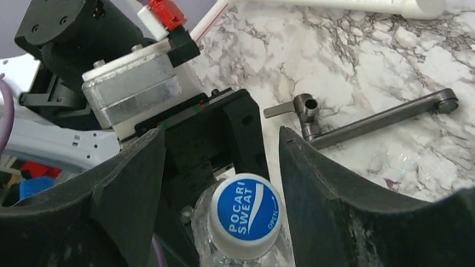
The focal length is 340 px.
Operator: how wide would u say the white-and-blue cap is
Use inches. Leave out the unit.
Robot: 1.1
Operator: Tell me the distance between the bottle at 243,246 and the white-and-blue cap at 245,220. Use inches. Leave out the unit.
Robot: 0.4
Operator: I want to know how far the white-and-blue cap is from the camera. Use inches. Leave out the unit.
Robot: 5.0
